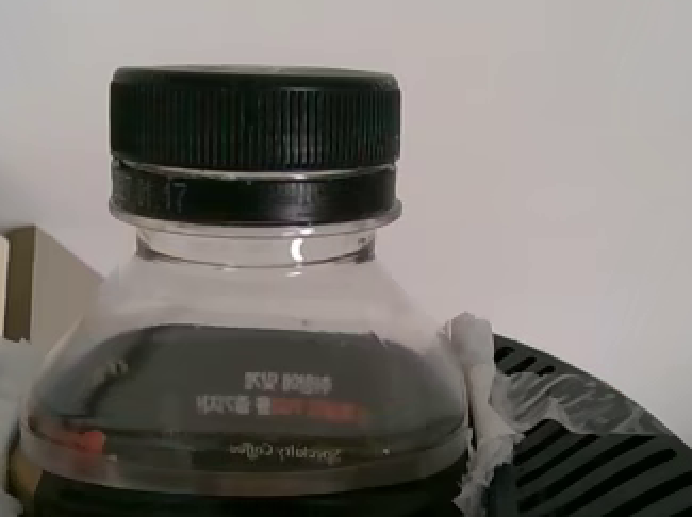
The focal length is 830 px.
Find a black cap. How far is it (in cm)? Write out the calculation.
Pixel: (254, 147)
Edges: (255, 67), (255, 224)
Span in the image = 224 - 67 = 157 px
Real span ≈ 1.8 cm
Distance = focal length * real span / span in the image = 830 * 1.8 / 157 = 9.5 cm
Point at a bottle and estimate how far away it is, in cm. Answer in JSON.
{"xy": [192, 515], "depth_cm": 8.7}
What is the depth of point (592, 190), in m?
0.793
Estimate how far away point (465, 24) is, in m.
0.597
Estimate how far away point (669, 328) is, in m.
1.089
